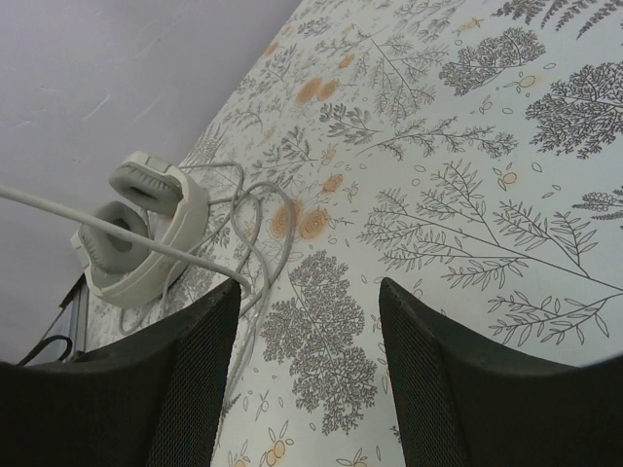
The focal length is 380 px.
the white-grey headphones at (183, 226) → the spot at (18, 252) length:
43cm.
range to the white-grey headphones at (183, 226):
42cm.
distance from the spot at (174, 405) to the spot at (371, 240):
20cm.
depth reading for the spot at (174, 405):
8cm.
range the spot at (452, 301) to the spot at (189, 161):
53cm.
